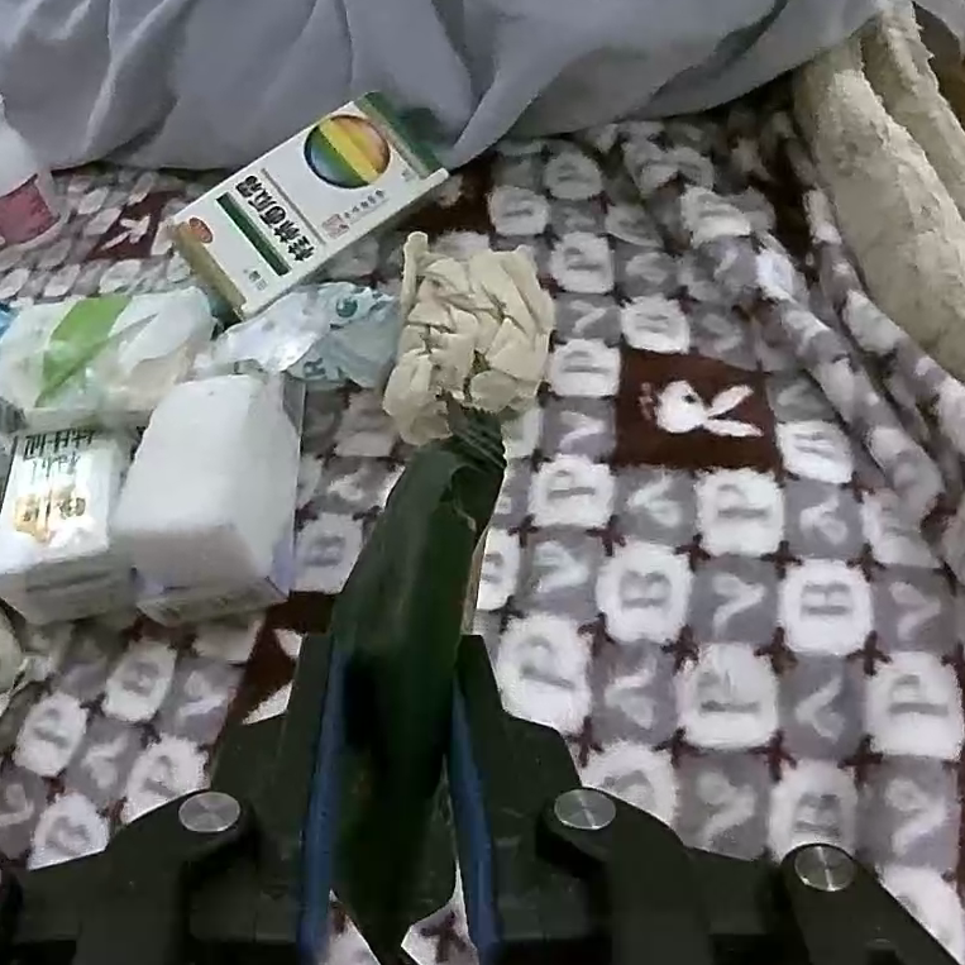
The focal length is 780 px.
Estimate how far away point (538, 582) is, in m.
0.20
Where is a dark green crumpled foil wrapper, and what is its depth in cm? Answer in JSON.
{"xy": [409, 643], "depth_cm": 10.4}
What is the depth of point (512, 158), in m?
0.33
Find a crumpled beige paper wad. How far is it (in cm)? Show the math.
Pixel: (472, 326)
Edge pixels: (397, 337), (548, 356)
Span in the image = sqrt((548 - 397)^2 + (356 - 337)^2) = 152 px
Actual span: about 4.8 cm
Depth = focal length * actual span / span in the image = 780 * 4.8 / 152 = 24.6 cm
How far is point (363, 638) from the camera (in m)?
0.11
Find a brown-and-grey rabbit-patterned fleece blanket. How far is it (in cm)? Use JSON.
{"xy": [813, 643], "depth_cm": 16.9}
